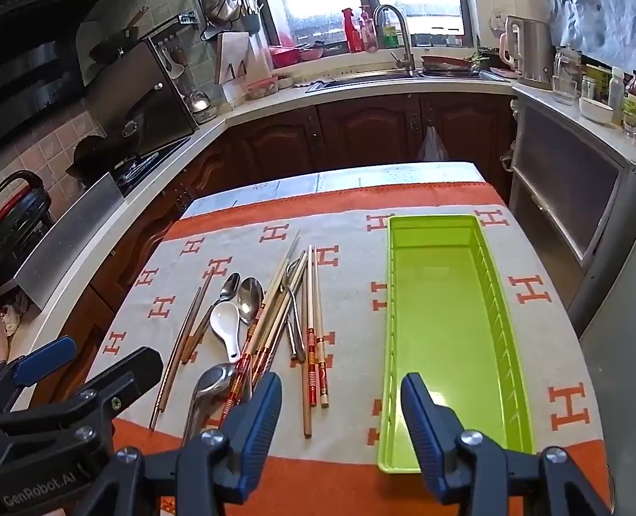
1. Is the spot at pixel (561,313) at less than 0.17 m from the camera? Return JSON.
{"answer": false}
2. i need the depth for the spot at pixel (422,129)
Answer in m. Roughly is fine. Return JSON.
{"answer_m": 0.99}
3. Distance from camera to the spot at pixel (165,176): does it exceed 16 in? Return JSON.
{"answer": true}
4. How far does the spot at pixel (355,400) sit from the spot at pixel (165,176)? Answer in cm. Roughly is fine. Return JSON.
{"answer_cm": 73}
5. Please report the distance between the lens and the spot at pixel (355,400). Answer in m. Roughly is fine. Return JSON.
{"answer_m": 0.25}
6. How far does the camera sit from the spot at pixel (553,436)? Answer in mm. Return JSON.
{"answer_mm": 167}
